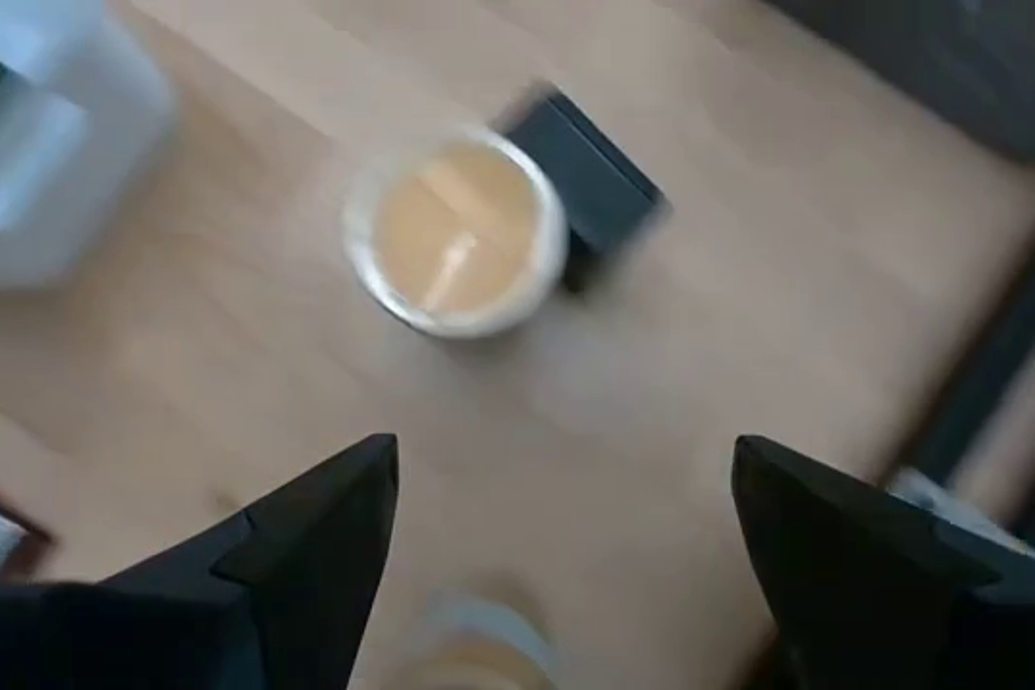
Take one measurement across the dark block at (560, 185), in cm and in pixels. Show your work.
Actual size ≈ 5.4 cm
Opposite edges: (505, 130), (621, 246)
Apparent size = √((621 - 505)² + (246 - 130)²) = 164 px
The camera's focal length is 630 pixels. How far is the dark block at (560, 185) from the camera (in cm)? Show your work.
Distance = focal length · actual size / apparent size = 630 · 5.4 / 164 = 20.7 cm
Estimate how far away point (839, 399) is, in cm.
27.4
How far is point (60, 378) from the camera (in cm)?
28.4
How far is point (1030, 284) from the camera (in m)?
0.264
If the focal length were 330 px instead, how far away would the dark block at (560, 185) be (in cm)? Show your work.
Distance = focal length · actual size / apparent size = 330 · 5.4 / 164 = 10.9 cm
